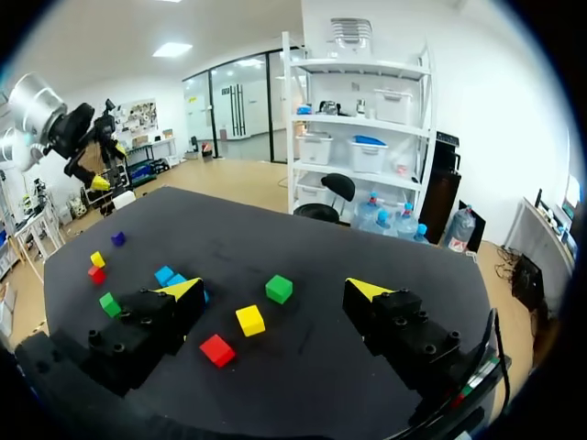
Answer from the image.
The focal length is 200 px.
Which of these is closer to the viewer: the spot at pixel (x=359, y=216) or the spot at pixel (x=296, y=203)?
1: the spot at pixel (x=296, y=203)
2: the spot at pixel (x=359, y=216)
2

The spot at pixel (x=176, y=179) — depth?
1: 6.0 m
2: 3.1 m
2

Of the spot at pixel (x=371, y=182) and the spot at pixel (x=318, y=310), which one is farther from the camera?
1: the spot at pixel (x=371, y=182)
2: the spot at pixel (x=318, y=310)
1

the camera and the spot at pixel (x=330, y=123) less than 3.5 m apart?
1: Yes
2: No
1

Tell me if the spot at pixel (x=323, y=139) is nearer to the camera than 1 m.
1: No
2: Yes
1

